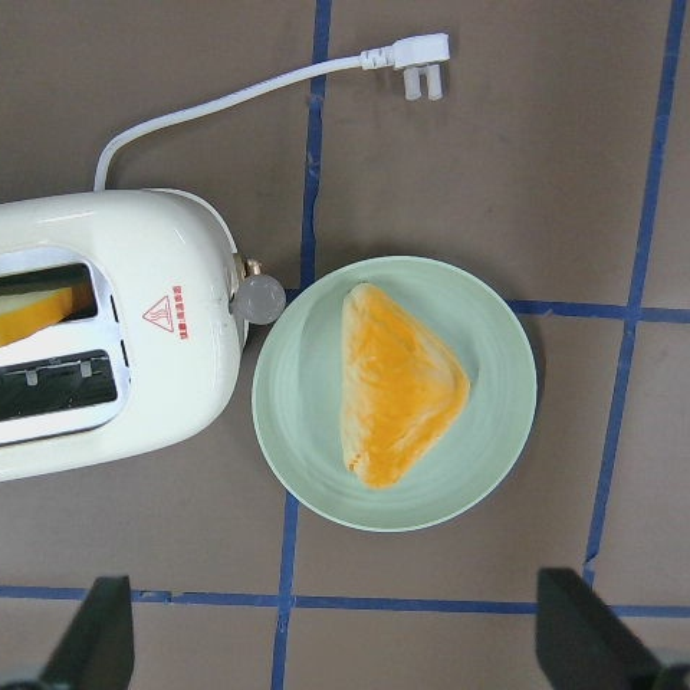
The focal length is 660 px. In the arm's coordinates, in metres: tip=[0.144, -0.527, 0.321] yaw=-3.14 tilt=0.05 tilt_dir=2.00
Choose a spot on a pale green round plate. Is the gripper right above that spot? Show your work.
Pale green round plate: at (298, 373)
Going straight down, the gripper lands at: (288, 365)
Offset right in the image ≈ 0.007 m
Offset up in the image ≈ -0.006 m
Image right, in the arm's axes = (cos(yaw), sin(yaw)) = (cos(-3.14), sin(-3.14)) = (-1.000, -0.002)
Image up, in the arm's axes = (-sin(yaw), cos(yaw)) = (0.002, -1.000)
Move = offset right × image right + offset up × image up = 0.007 × (-1.000, -0.002) + (-0.006) × (0.002, -1.000) = (-0.007, 0.006) m
New position = tip + move = (0.144, -0.527) + (-0.007, 0.006) = (0.137, -0.521) m
Length of the move = √((-0.007)² + 0.006²) = 0.009 m
Lined up (within 0.02 m)? 0.009 < 0.02, so yes
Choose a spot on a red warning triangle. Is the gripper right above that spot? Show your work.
Red warning triangle: at (157, 315)
Going straight down, the gripper lands at: (288, 365)
Offset right in the image ≈ -0.065 m
Offset up in the image ≈ 0.052 m
Image right, in the arm's axes = (cos(yaw), sin(yaw)) = (cos(-3.14), sin(-3.14)) = (-1.000, -0.002)
Image up, in the arm's axes = (-sin(yaw), cos(yaw)) = (0.002, -1.000)
Move = offset right × image right + offset up × image up = -0.065 × (-1.000, -0.002) + 0.052 × (0.002, -1.000) = (0.065, -0.052) m
New position = tip + move = (0.144, -0.527) + (0.065, -0.052) = (0.209, -0.579) m
Length of the move = √(0.065² + (-0.052)²) = 0.083 m
Lined up (within 0.02 m)? 0.083 ≥ 0.02, so no
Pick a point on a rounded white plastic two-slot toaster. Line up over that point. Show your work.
Rounded white plastic two-slot toaster: at (128, 377)
Going straight down, the gripper lands at: (288, 365)
Offset right in the image ≈ -0.080 m
Offset up in the image ≈ 0.022 m
Image right, in the arm's axes = (cos(yaw), sin(yaw)) = (cos(-3.14), sin(-3.14)) = (-1.000, -0.002)
Image up, in the arm's axes = (-sin(yaw), cos(yaw)) = (0.002, -1.000)
Move = offset right × image right + offset up × image up = -0.080 × (-1.000, -0.002) + 0.022 × (0.002, -1.000) = (0.080, -0.022) m
New position = tip + move = (0.144, -0.527) + (0.080, -0.022) = (0.224, -0.549) m
Length of the move = √(0.080² + (-0.022)²) = 0.083 m
Lined up before the move (within 0.02 m)? 0.083 ≥ 0.02, so no
